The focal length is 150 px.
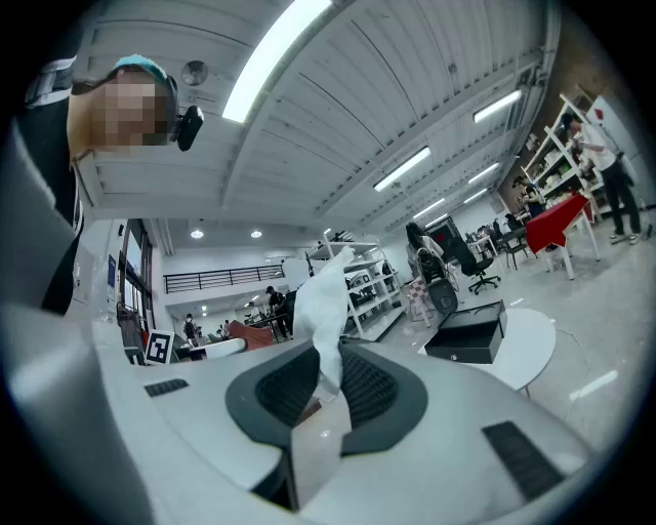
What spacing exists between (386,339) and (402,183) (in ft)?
11.773

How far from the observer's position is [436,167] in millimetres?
3139

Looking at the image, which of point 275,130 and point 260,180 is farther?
point 260,180

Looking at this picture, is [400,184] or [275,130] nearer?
[275,130]

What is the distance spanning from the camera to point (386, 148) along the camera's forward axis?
2218 millimetres

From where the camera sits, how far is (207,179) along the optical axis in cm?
171.4

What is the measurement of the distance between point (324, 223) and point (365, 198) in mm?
1217

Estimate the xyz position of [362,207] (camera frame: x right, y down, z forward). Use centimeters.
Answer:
(98.4, -135.7, 409.6)

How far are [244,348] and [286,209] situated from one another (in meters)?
3.176

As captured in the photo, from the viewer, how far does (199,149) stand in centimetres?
127.4

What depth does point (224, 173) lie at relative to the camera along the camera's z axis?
176.2 centimetres

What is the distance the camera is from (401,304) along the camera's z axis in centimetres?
380.0

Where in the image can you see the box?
(466,333)

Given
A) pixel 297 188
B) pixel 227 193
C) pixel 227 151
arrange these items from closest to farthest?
pixel 227 151
pixel 227 193
pixel 297 188

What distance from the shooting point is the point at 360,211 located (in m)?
4.288

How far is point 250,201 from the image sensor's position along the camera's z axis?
2.478 m

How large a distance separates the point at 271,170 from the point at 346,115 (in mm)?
1304

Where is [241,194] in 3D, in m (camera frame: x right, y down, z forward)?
(-1.395, -1.021, 2.238)
